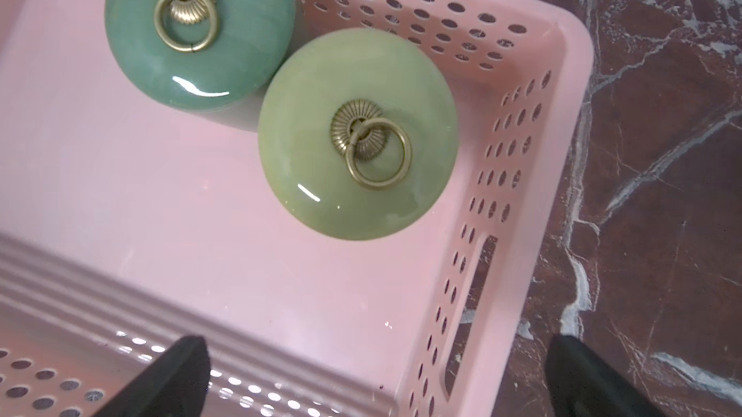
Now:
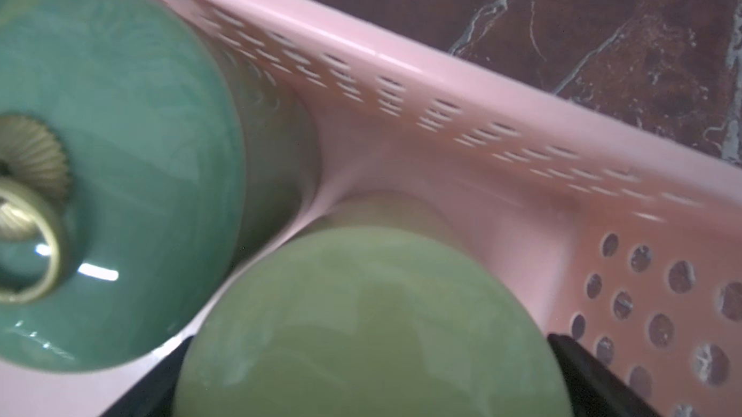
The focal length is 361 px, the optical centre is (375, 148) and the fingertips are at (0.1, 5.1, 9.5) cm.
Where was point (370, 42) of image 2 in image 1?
out of view
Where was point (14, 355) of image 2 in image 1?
[163, 96]
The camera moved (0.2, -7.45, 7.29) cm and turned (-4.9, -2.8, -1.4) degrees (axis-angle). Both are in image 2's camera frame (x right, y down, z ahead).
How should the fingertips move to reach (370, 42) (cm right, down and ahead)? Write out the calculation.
Match in image 1: out of view, so can't triangulate
Depth by eye ≈ 7.6 cm
Right of the camera = (x − centre x) × depth / focal length = (370 − 375) × 7.6 / 361 = -0.1 cm
Down from the camera = (y − centre y) × depth / focal length = (42 − 148) × 7.6 / 361 = -2.2 cm
From the fingertips = (right, down, depth) − fingertips = (-0.1, -2.2, 7.6) − (0.1, 5.1, 9.5) = (-0.2, -7.3, -1.9) cm
If I closed now, would that point be between the fingertips? no
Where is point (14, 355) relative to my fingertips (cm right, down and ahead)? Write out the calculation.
Match in image 1: (163, 96)
Lens distortion: small
Without the rotation = (163, 96) rotated by (4.9, 2.8, 1.4) degrees = (185, 61)
Disparity in y = 61 − 355 = -294 px
Pixels from centre = 61 − 148 = -87 px
Depth = (focal length × move down − pixels from centre × move ahead) / disparity = (361 × (-7.45) − (-87) × 7.29) / (-294) = (-2689.45 − (-634.23)) / (-294) = -2055.22 / (-294) = 7.0 cm
Right of the camera ≈ -7.0 cm
Down from the camera ≈ 3.8 cm
From the fingertips = (right, down, depth) − fingertips = (-7.0, 3.8, 7.0) − (0.1, 5.1, 9.5) = (-7.1, -1.3, -2.5) cm
If I closed now, would that point be between the fingertips? no
